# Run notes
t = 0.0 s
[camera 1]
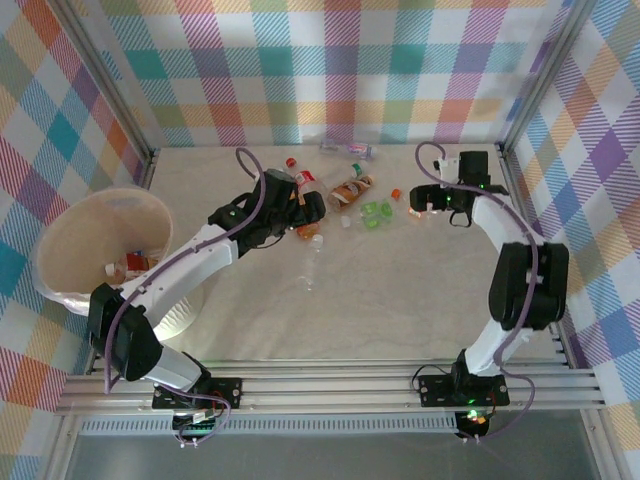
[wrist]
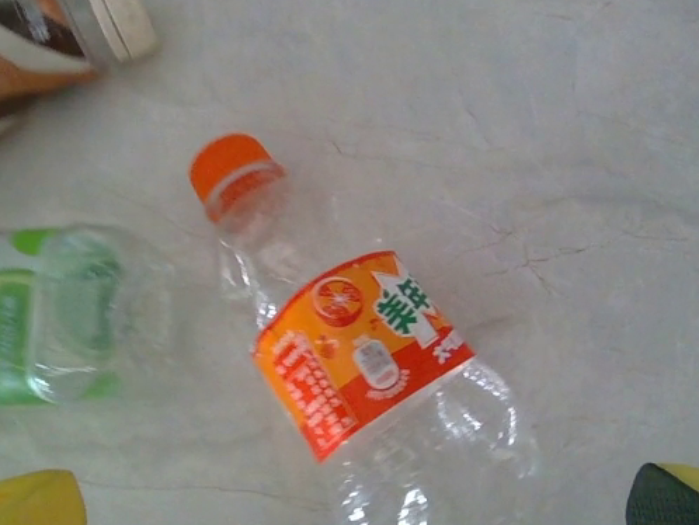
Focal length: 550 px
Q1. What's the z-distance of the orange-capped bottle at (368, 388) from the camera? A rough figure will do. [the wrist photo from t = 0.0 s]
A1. about 14 cm

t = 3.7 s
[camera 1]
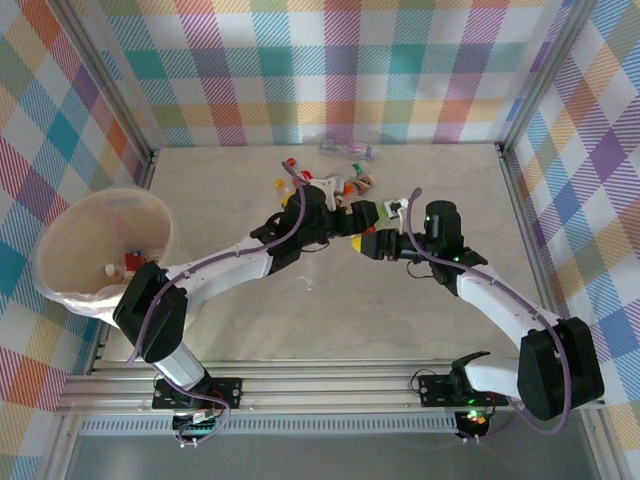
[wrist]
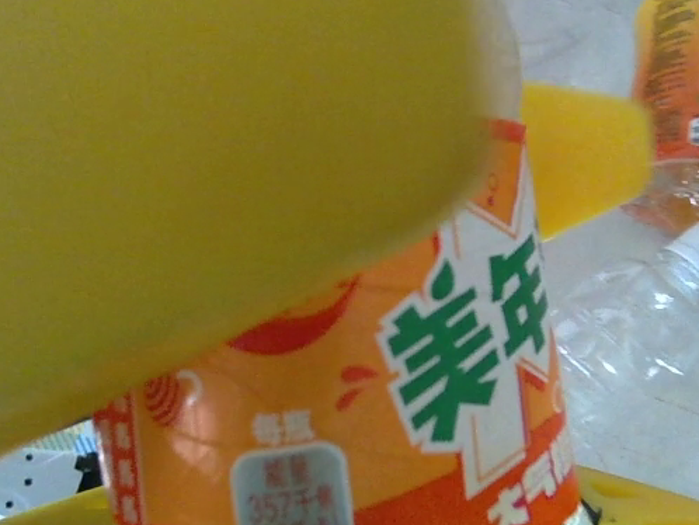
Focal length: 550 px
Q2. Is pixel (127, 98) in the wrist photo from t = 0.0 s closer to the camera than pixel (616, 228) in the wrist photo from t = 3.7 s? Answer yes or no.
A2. yes

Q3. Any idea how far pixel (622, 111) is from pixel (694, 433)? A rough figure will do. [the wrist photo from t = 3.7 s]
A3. about 21 cm

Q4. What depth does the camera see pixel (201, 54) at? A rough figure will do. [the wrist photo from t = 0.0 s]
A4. about 24 cm

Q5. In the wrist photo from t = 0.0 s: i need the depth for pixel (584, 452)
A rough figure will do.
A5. about 19 cm

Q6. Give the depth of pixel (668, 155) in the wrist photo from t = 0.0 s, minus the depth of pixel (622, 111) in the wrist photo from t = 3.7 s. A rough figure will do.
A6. 12 cm

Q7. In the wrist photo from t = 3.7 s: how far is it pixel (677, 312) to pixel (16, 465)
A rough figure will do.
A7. about 48 cm

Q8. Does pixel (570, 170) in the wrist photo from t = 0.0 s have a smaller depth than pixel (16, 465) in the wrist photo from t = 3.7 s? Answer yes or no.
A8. yes

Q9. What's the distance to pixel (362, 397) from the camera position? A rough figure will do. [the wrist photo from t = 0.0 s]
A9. about 14 cm

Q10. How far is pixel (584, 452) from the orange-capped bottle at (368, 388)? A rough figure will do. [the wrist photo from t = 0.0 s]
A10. about 10 cm

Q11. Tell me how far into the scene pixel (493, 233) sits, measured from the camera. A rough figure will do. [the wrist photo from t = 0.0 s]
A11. about 21 cm

